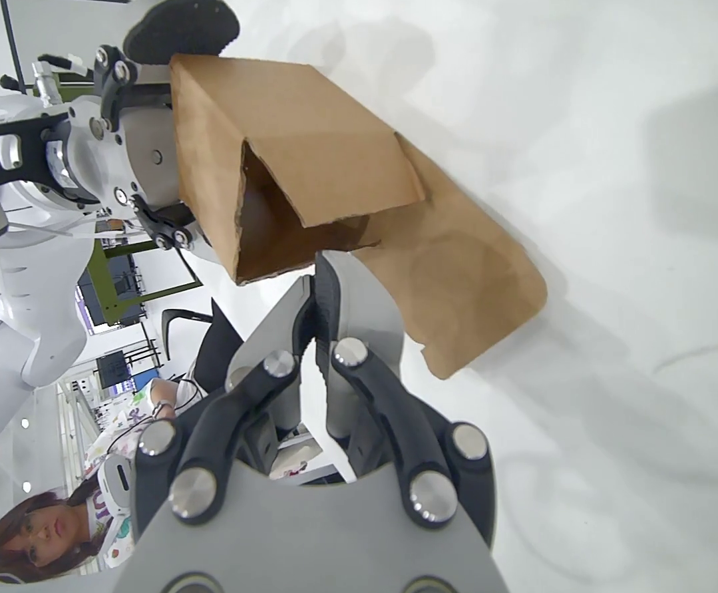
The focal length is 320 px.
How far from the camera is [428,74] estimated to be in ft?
0.417

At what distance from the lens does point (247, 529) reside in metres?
0.053

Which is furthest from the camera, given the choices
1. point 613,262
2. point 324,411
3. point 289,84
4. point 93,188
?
point 324,411

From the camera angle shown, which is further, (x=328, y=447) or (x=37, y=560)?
(x=37, y=560)

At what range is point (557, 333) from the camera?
0.422 feet

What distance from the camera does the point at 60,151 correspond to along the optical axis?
156 mm

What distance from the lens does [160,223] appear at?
0.169 m

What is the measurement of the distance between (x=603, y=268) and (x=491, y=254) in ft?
0.122

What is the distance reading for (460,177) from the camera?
13.4cm

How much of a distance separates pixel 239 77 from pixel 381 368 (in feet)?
0.450

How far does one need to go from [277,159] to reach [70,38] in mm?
1592

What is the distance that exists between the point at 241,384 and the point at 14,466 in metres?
5.981

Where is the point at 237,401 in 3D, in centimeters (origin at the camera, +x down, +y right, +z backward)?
(2.4, -2.8, -7.3)

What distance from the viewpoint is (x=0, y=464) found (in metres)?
3.383

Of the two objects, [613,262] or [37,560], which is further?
[37,560]

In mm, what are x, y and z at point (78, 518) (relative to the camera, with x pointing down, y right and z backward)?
(587, -725, -742)

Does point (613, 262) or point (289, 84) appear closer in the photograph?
point (613, 262)

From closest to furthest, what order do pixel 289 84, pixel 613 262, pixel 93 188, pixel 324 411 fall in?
pixel 613 262, pixel 289 84, pixel 93 188, pixel 324 411

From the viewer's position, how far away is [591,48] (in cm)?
8.7

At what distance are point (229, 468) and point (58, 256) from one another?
346mm

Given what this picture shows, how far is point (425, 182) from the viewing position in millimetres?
142

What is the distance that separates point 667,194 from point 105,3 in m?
1.691

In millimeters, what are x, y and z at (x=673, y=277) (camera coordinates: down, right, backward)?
(-6, 94, -95)
